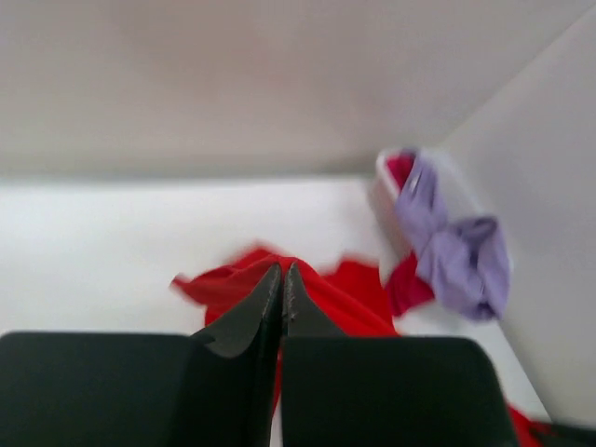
### Nearer to camera: the spot at 37,56, or the spot at 484,122?
spot at 37,56

### Between the spot at 18,288 and the spot at 383,196, how much farther out is the latter (metres)? Just the number.
0.373

### Camera-to-spot at 403,320 range (metres)? Just the number.
0.768

### How far does the camera sit from the spot at 402,231 (metres)? Just the number.
0.822

### What's the straight distance from the spot at 484,122 over to the spot at 502,75 (metres)? Just the number.
0.126

### the spot at 502,75 further than 1.7 m from cam
True or false?
False.

### I'd like to know the distance between the spot at 37,56 and the spot at 18,288. [metres] Just the number.
0.300

